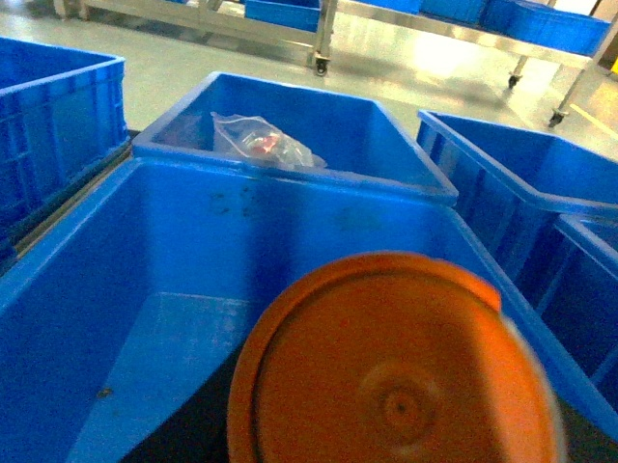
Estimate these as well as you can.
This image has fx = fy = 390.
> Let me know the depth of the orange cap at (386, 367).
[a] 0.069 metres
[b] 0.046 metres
a
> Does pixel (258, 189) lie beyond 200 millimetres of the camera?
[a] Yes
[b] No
a
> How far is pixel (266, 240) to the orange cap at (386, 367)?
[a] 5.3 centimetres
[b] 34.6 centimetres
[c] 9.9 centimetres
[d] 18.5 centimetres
b
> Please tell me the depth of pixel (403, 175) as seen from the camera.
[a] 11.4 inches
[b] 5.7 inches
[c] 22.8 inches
c
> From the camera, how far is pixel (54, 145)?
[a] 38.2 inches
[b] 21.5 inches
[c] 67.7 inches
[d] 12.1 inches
b
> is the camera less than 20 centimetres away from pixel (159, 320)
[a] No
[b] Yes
a
